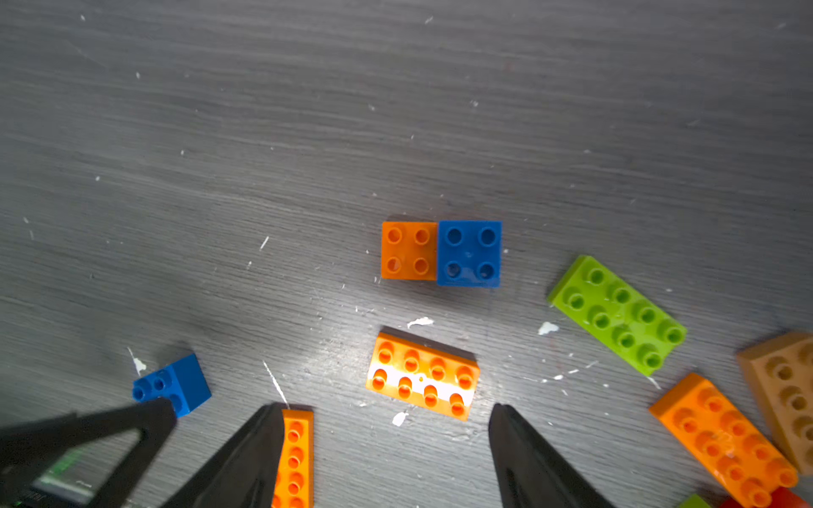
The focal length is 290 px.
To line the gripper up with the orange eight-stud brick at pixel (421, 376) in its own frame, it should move 15mm to the right and 48mm down.
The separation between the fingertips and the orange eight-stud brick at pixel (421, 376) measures 77mm.
